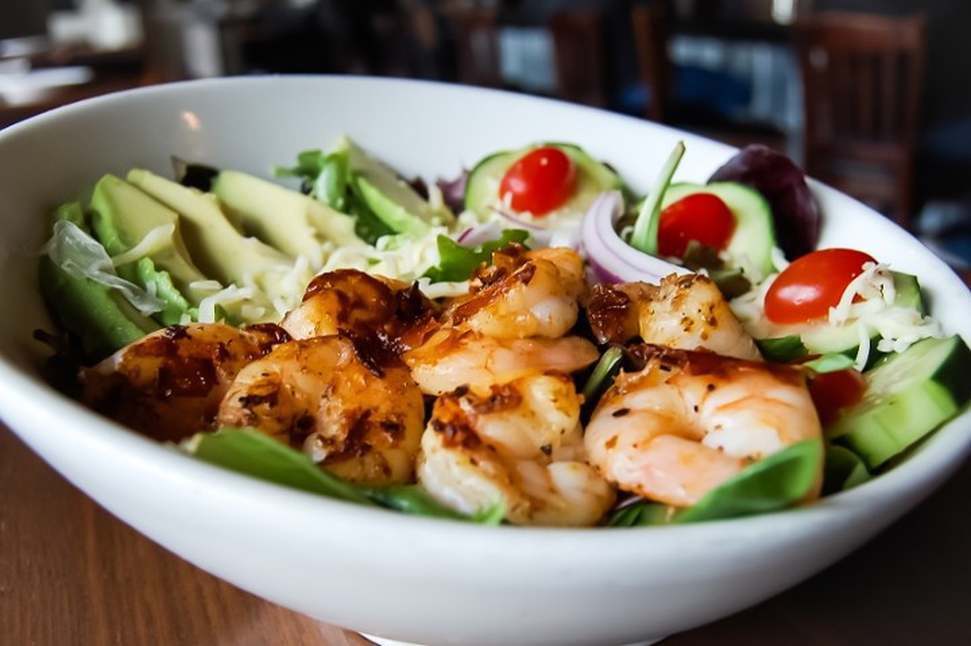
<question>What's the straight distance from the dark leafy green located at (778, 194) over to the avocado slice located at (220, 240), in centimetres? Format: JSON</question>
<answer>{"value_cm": 16.7}</answer>
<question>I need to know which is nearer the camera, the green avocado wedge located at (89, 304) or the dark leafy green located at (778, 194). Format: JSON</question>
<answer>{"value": "green avocado wedge"}</answer>
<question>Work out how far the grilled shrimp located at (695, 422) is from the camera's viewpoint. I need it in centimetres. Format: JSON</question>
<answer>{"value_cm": 30.8}</answer>
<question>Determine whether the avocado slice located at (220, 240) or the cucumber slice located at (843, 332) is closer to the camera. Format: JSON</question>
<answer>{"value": "cucumber slice"}</answer>
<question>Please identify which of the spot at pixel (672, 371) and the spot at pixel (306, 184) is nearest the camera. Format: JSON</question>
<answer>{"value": "spot at pixel (672, 371)"}</answer>
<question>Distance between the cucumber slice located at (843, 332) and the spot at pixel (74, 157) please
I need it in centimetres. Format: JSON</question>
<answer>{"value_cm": 21.9}</answer>
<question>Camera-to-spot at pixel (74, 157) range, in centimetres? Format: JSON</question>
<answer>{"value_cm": 42.0}</answer>
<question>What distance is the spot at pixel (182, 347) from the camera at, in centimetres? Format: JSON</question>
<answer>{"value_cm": 33.9}</answer>
